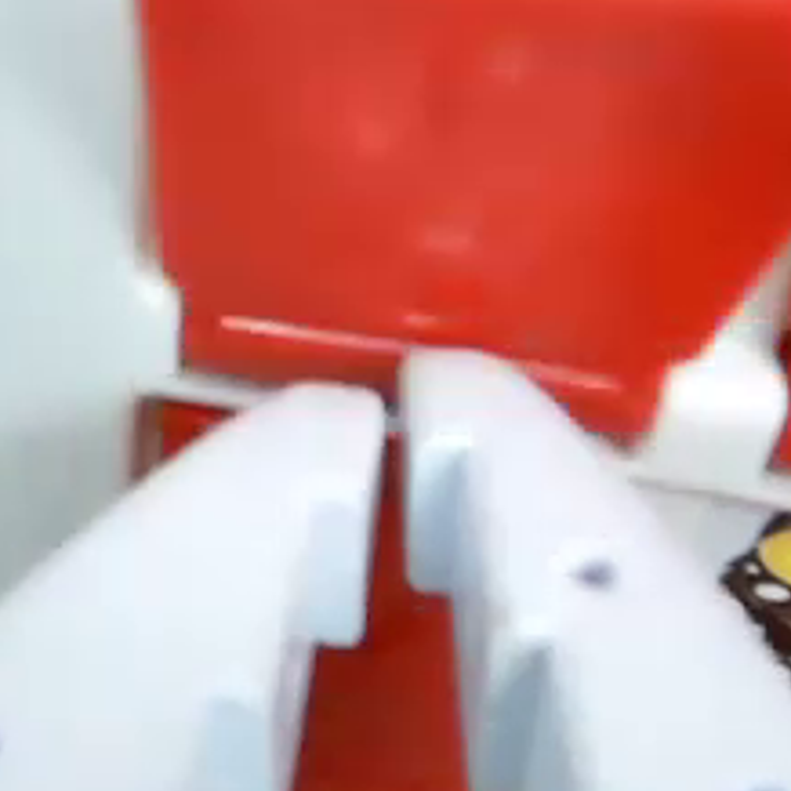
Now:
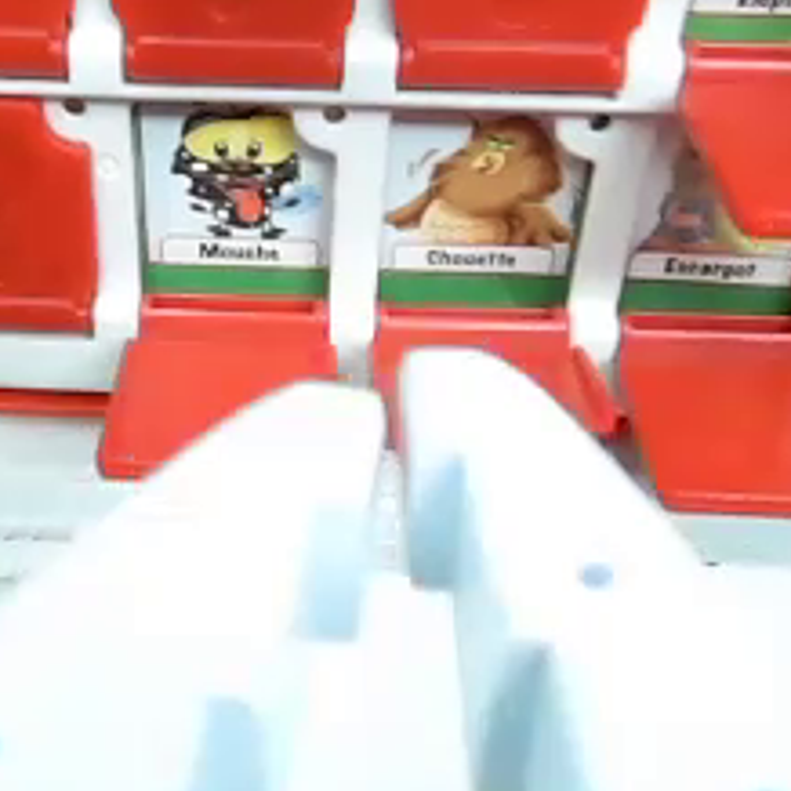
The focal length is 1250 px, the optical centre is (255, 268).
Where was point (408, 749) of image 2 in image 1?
out of view
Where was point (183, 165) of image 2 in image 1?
[740, 583]
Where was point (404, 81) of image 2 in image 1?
out of view
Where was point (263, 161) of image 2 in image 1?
out of view
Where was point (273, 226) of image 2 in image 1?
out of view
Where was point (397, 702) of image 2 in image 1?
out of view
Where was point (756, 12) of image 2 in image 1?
out of view
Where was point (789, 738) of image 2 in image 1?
on the gripper
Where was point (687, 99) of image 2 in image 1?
out of view
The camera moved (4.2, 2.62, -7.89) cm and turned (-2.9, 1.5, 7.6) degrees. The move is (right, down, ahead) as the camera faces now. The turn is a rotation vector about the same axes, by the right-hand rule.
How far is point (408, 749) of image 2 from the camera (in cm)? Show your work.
In image 1: out of view, so can't triangulate
Depth by eye ≈ 19.1 cm
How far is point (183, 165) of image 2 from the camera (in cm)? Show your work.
In image 1: (740, 583)
Lens distortion: small
With the camera's turn undone = (740, 583) rotated by (2.9, -1.5, -7.6) degrees = (731, 451)
Parallax in x = 731 - 183 = 548 px
Pixels from centre = 731 - 255 = 476 px
Depth = (focal length × move right - pixels from centre × move ahead) / parallax = (1250 × 4.2 - 476 × (-7.89)) / 548 = (5250 - (-3755.64)) / 548 = 9005.64 / 548 = 16.4 cm
